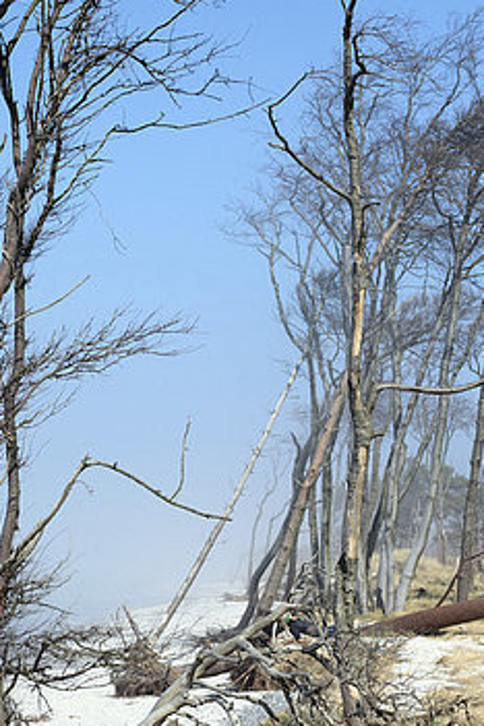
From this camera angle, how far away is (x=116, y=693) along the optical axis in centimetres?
1571

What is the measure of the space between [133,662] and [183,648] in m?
12.0

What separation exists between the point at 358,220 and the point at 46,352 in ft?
13.6

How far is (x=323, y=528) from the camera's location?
22.8 m

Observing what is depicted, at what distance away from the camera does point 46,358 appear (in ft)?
23.4

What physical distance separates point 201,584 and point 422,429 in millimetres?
30734

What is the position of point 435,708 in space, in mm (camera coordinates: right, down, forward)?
(1759, 3144, 10594)

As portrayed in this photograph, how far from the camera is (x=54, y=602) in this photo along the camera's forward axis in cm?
744

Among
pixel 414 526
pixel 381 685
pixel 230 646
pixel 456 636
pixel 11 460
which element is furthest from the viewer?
pixel 414 526

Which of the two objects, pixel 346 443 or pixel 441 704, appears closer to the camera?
pixel 441 704

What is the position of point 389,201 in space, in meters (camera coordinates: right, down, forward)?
(2.68, -2.93, 21.13)

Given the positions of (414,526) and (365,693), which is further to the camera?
(414,526)

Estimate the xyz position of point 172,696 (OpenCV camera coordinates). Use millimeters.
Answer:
(-503, 2414, 8399)

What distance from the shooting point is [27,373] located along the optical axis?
7.06 m

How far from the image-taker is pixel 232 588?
58.6m

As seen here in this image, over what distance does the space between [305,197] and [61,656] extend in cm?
1749

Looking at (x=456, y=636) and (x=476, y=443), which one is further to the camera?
(x=476, y=443)

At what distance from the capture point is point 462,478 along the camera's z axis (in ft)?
188

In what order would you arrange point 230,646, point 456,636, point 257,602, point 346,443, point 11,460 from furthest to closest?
point 346,443 > point 257,602 > point 456,636 > point 230,646 > point 11,460

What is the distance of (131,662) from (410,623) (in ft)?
22.7

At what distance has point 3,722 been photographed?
6.84 metres

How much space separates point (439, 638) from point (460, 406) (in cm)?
2721

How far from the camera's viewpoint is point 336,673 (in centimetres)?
1011
